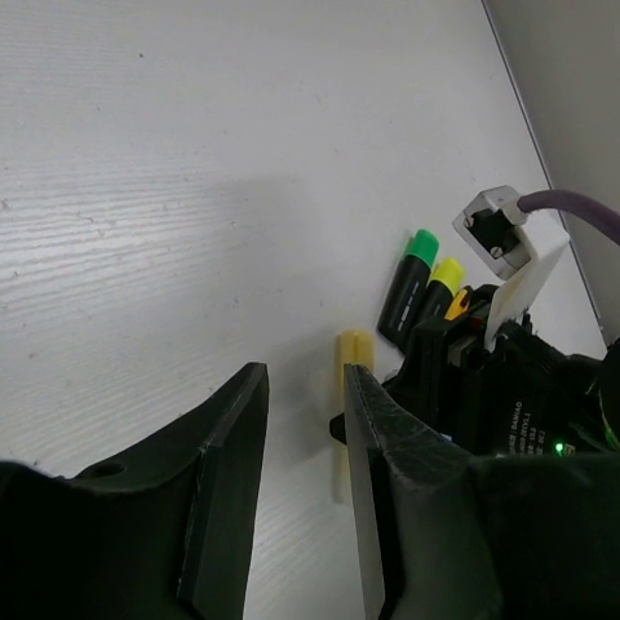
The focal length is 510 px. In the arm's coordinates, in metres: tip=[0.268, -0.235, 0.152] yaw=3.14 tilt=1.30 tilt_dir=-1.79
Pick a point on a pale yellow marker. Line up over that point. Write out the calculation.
Pale yellow marker: at (355, 345)
Going straight down, the gripper lands at: (137, 422)
Error right in the image ≈ 0.147 m
Error up in the image ≈ 0.065 m
Image right, in the arm's axes = (cos(yaw), sin(yaw)) = (cos(3.14), sin(3.14)) = (-1.000, 0.002)
Image up, in the arm's axes = (-sin(yaw), cos(yaw)) = (-0.002, -1.000)
Move = error right × image right + error up × image up = 0.147 × (-1.000, 0.002) + 0.065 × (-0.002, -1.000) = (-0.147, -0.065) m
New position = tip + move = (0.268, -0.235) + (-0.147, -0.065) = (0.121, -0.300) m
Length of the move = √((-0.147)² + (-0.065)²) = 0.161 m
Lined up already (within 0.02 m)? 0.161 ≥ 0.02, so no
